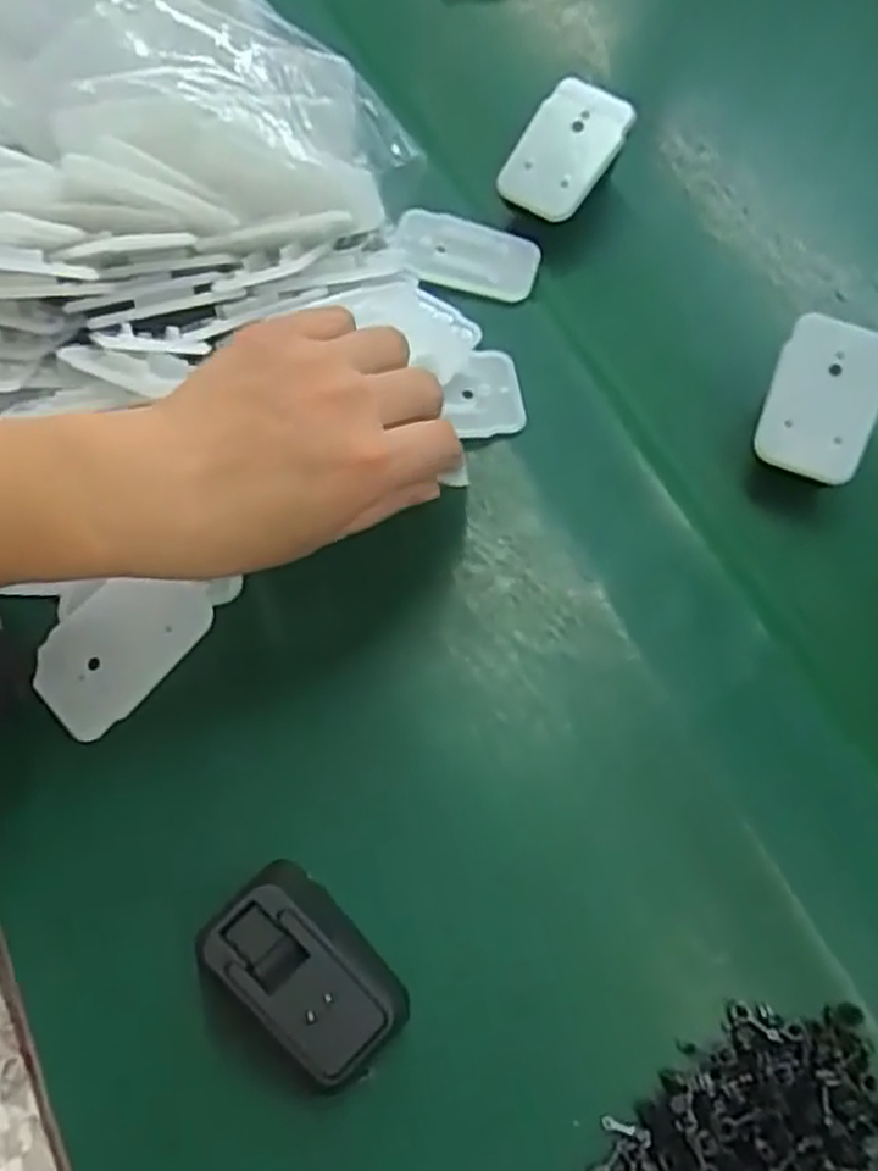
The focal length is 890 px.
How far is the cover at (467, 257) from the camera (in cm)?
42.0
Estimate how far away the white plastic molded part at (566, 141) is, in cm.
42.2
